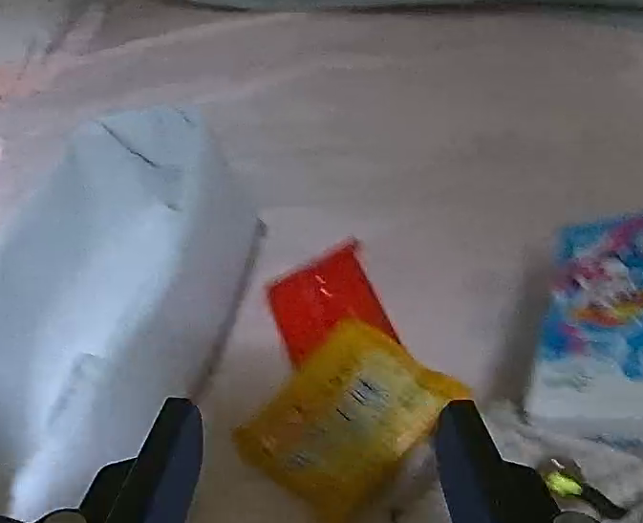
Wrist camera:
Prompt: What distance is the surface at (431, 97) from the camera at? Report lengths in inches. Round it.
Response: I'd say 17 inches.

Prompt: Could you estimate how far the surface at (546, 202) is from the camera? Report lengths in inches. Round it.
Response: The surface at (546, 202) sits about 14 inches away.

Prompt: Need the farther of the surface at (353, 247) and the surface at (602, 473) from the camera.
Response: The surface at (353, 247), I'd say.

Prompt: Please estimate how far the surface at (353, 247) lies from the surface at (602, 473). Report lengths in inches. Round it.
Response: About 7 inches.

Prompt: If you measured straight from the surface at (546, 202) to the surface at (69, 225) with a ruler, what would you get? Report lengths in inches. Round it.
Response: Best guess: 12 inches.

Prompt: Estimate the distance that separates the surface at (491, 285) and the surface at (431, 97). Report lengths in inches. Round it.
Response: They're about 7 inches apart.

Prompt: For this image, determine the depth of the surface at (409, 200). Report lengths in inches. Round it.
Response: Around 15 inches.

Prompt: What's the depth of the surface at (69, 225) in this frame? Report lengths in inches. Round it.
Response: Around 14 inches.

